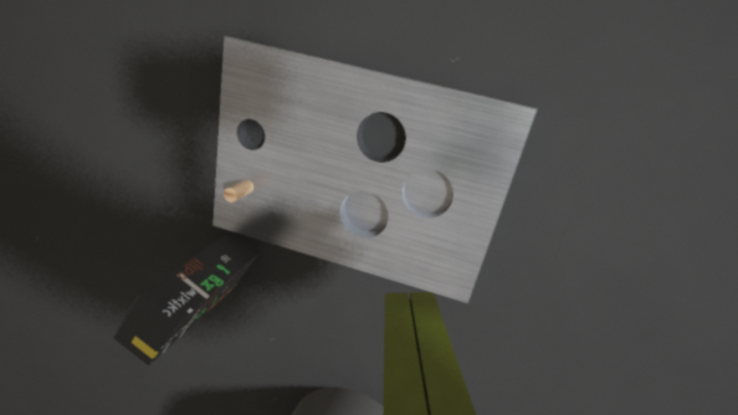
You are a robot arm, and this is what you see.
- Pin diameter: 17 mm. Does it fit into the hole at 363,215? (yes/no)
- yes
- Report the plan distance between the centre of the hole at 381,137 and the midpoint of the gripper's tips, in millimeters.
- 41 mm
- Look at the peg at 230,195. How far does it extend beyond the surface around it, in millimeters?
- 16 mm
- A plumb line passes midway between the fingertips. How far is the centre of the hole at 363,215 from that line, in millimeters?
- 35 mm
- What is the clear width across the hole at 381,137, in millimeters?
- 24 mm
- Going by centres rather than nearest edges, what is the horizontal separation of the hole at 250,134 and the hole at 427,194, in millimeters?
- 94 mm
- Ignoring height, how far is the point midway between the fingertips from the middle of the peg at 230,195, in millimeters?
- 98 mm
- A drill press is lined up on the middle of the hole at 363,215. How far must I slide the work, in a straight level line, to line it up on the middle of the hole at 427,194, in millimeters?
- 34 mm
